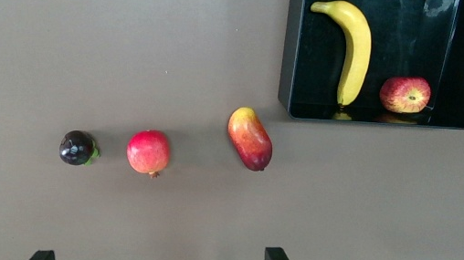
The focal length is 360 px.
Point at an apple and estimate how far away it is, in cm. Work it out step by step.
Pixel: (405, 95)
Edge pixels: (405, 77), (405, 113)
Apparent span = 113 - 77 = 36 px
Physical span ≈ 6.3 cm
Depth = focal length * physical span / apparent span = 360 * 6.3 / 36 = 63.0 cm
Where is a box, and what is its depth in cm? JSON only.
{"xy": [296, 37], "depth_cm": 55.7}
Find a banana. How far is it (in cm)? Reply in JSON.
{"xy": [353, 50], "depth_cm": 60.5}
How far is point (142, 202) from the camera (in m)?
0.705
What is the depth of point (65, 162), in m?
0.683
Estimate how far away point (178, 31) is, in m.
0.627
